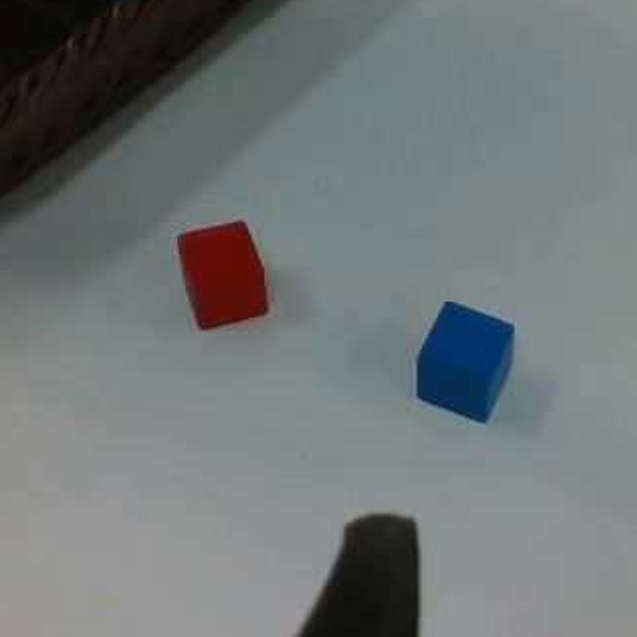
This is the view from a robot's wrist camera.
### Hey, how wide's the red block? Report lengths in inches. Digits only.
1.2

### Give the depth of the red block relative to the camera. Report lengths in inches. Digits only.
18.2

